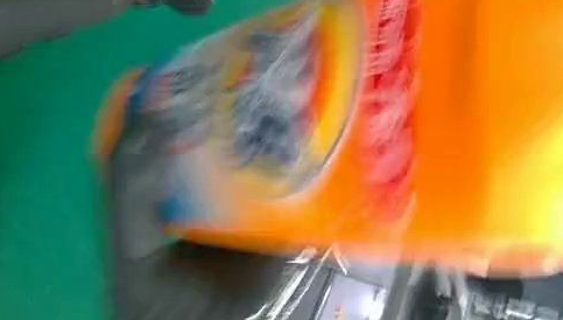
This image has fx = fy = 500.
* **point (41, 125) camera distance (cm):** 31.9
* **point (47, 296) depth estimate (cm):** 33.8
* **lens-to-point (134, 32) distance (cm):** 37.8
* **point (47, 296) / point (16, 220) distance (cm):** 5.9
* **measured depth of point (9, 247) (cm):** 31.3
